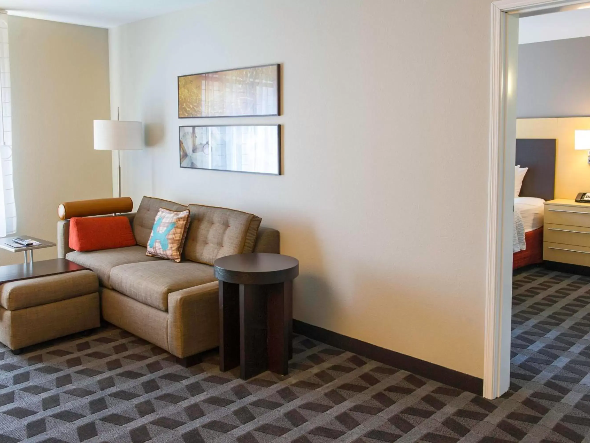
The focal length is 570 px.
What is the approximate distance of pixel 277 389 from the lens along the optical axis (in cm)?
315

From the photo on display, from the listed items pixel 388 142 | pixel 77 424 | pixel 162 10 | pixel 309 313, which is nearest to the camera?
pixel 77 424

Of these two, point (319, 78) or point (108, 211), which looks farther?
point (108, 211)

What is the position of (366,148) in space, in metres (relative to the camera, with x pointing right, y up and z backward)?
(0.44, 0.45, -3.48)

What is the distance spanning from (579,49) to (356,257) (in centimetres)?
424

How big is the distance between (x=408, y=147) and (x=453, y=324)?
103 cm

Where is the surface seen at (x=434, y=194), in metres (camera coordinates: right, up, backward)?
(0.78, 0.15, -3.18)

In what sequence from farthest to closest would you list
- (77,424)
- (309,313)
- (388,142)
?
(309,313)
(388,142)
(77,424)

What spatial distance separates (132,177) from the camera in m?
5.64

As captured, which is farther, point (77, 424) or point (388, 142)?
point (388, 142)

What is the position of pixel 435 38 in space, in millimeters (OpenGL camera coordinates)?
(761, 988, -3076)

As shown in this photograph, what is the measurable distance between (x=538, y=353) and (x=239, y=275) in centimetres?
200

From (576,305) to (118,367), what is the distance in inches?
144

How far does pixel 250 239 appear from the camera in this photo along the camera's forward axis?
12.8 ft

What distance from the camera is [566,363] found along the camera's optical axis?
3.51 metres

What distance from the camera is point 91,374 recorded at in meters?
3.35

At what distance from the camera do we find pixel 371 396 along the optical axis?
3054mm

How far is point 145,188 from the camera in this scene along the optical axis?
18.0 ft

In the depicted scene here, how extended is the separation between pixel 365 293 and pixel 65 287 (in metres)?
2.02

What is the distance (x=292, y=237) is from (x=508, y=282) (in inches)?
60.6

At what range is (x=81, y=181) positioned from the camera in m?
5.72

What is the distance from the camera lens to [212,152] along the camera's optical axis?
4605 mm

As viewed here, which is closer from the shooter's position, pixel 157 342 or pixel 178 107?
pixel 157 342
